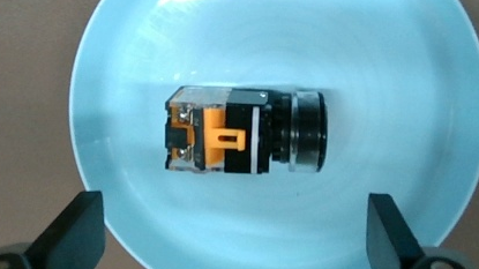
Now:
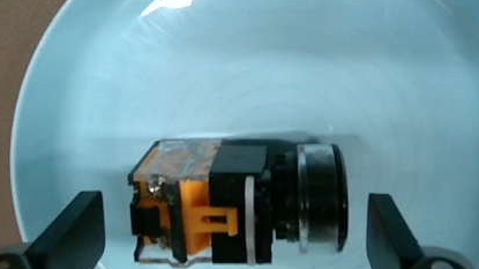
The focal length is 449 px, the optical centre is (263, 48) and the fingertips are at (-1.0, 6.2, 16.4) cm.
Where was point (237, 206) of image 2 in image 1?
[245, 129]
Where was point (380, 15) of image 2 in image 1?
out of view
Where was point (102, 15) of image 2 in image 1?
out of view
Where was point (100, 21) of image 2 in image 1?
out of view
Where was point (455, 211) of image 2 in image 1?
[408, 152]
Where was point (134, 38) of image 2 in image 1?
[168, 5]
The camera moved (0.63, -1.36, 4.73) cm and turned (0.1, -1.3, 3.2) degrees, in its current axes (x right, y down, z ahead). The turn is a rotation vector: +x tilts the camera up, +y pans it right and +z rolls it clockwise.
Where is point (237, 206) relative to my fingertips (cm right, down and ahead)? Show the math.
In image 1: (245, 129)
Lens distortion: small
Without the rotation = (245, 129) rotated by (-0.1, 1.3, -3.2) degrees = (260, 130)
Parallax in y = 130 - 206 = -76 px
Pixels from centre = 130 - 48 = 82 px
Depth = (focal length × move down - pixels from centre × move ahead) / parallax = (449 × (-1.36) - 82 × 4.73) / (-76) = (-610.64 - 387.86) / (-76) = -998.5 / (-76) = 13.1 cm
Right of the camera = (x - centre x) × depth / focal length = (237 - 263) × 13.1 / 449 = -0.8 cm
Down from the camera = (y - centre y) × depth / focal length = (206 - 48) × 13.1 / 449 = 4.6 cm
Offset = (right, down, depth) - fingertips = (-0.8, 4.6, 13.1) - (-1.0, 6.2, 16.4) = (0.2, -1.6, -3.3) cm
If I closed now, would that point be between the fingertips? no
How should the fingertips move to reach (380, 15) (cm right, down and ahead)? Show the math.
In image 1: out of view, so can't triangulate
Estimated depth ≈ 15.3 cm
Right of the camera = (x - centre x) × depth / focal length = (380 - 263) × 15.3 / 449 = 4.0 cm
Down from the camera = (y - centre y) × depth / focal length = (15 - 48) × 15.3 / 449 = -1.1 cm
Offset = (right, down, depth) - fingertips = (4.0, -1.1, 15.3) - (-1.0, 6.2, 16.4) = (5.0, -7.3, -1.1) cm
If I closed now, would that point be between the fingertips? no
